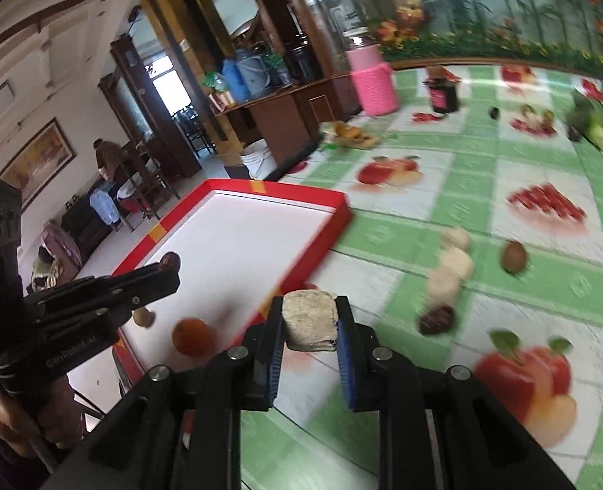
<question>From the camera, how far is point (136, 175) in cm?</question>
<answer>around 253.2 cm</answer>
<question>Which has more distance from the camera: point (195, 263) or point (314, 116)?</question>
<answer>point (314, 116)</answer>
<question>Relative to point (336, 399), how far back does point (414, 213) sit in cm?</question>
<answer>around 9.0 cm</answer>
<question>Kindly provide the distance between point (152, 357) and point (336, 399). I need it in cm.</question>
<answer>around 18.4 cm</answer>
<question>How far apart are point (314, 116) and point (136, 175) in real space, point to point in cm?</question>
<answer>around 231.1 cm</answer>
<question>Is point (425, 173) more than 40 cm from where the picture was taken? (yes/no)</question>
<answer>no</answer>
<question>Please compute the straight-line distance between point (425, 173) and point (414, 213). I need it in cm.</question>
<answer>around 7.5 cm</answer>
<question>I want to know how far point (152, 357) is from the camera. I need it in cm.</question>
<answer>around 21.2 cm</answer>
